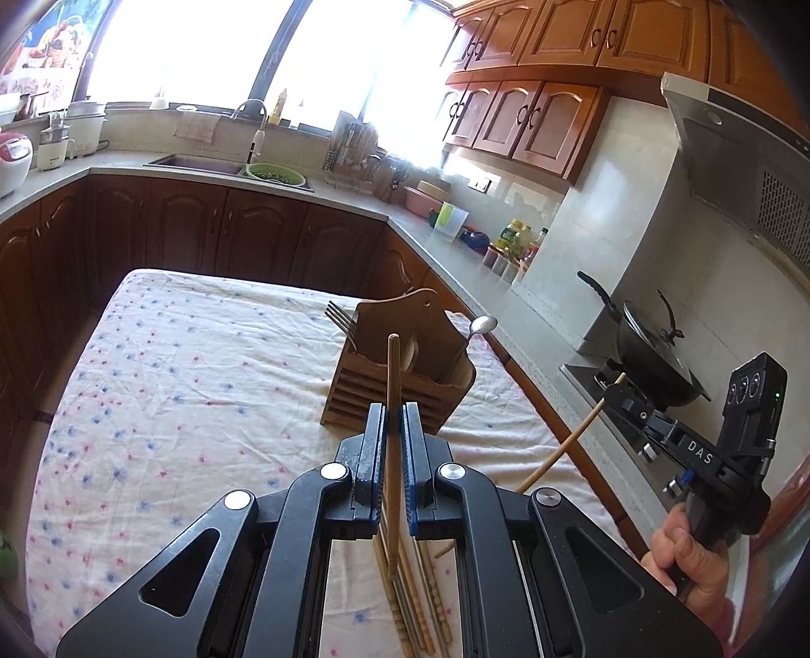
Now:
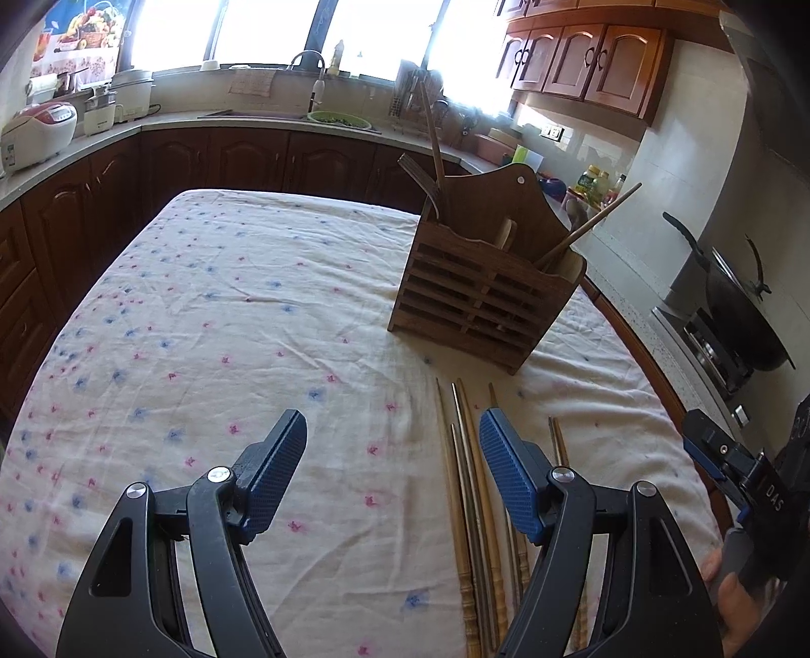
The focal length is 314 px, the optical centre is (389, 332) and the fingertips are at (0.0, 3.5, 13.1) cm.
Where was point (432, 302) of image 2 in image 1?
[354, 406]
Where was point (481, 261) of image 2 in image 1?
[390, 380]
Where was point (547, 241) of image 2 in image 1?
[445, 352]
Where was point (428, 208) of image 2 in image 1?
[348, 344]
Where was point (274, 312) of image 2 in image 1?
[231, 414]
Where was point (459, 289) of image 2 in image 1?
[375, 398]
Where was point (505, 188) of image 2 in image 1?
[413, 313]
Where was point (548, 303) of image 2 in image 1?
[445, 404]
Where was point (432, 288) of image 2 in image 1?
[353, 398]
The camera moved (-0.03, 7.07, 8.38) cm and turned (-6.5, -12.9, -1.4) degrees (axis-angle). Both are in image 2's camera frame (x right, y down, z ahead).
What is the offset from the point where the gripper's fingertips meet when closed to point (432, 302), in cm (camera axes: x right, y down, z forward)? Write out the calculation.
In image 1: (354, 406)
Lens distortion: small
With the camera's turn undone = (354, 406) rotated by (6.5, 12.9, 1.4) degrees = (424, 369)
Parallax in y = 369 - 302 = 67 px
Pixels from centre = 369 - 332 = 37 px
Depth = (focal length * move down - pixels from centre * move ahead) / parallax = (314 * 7.07 - 37 * 8.38) / 67 = (2219.98 - 310.06) / 67 = 1909.92 / 67 = 28.5 cm
Right of the camera = (x - centre x) * depth / focal length = (432 - 389) * 28.5 / 314 = 3.9 cm
Down from the camera = (y - centre y) * depth / focal length = (302 - 332) * 28.5 / 314 = -2.7 cm
From the fingertips = (right, down, depth) - fingertips = (3.9, -2.7, 28.5) - (0.0, 3.5, 13.1) = (3.9, -6.2, 15.4) cm
Between the fingers? no
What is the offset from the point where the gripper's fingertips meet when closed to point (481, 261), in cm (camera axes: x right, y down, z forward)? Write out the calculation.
In image 1: (390, 380)
Lens distortion: small
With the camera's turn undone = (390, 380) rotated by (6.5, 12.9, 1.4) degrees = (461, 346)
Parallax in y = 346 - 261 = 85 px
Pixels from centre = 346 - 332 = 14 px
Depth = (focal length * move down - pixels from centre * move ahead) / parallax = (314 * 7.07 - 14 * 8.38) / 85 = (2219.98 - 117.32) / 85 = 2102.66 / 85 = 24.7 cm
Right of the camera: about 7.6 cm
Down from the camera: about -5.8 cm
From the fingertips = (right, down, depth) - fingertips = (7.6, -5.8, 24.7) - (0.0, 3.5, 13.1) = (7.6, -9.3, 11.6) cm
Between the fingers? no
